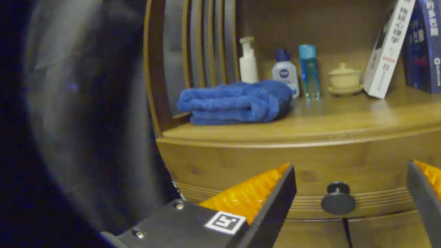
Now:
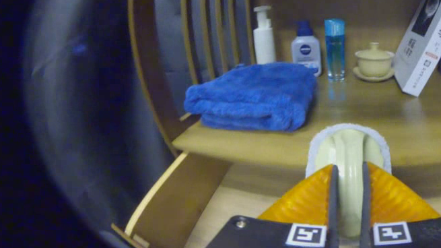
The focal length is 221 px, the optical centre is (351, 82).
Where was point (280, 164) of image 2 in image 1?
[254, 145]
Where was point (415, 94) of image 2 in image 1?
[381, 96]
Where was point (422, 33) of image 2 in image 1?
[380, 46]
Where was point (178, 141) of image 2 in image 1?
[168, 132]
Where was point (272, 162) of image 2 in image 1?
[247, 139]
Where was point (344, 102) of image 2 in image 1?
[319, 111]
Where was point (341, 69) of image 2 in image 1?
[317, 89]
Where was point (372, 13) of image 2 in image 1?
[340, 40]
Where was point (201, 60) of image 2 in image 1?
[195, 75]
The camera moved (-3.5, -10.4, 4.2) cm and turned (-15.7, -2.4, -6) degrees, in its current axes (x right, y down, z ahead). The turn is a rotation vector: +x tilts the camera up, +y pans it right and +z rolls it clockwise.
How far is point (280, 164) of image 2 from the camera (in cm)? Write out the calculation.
Match in image 1: (254, 145)
Lens distortion: too large to triangulate
Depth by eye: about 21.9 cm
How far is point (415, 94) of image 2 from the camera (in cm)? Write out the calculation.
Match in image 1: (381, 96)
Lens distortion: small
Corrected for the turn = (381, 96) rotated by (15.7, 2.4, 6) degrees = (393, 38)
Disparity in y = 38 - 94 = -56 px
Pixels from centre = 38 - 82 = -44 px
Depth = (focal length * move down - pixels from centre * move ahead) / disparity = (221 * (-10.4) - (-44) * 4.2) / (-56) = (-2298.4 - (-184.8)) / (-56) = -2113.6 / (-56) = 37.7 cm
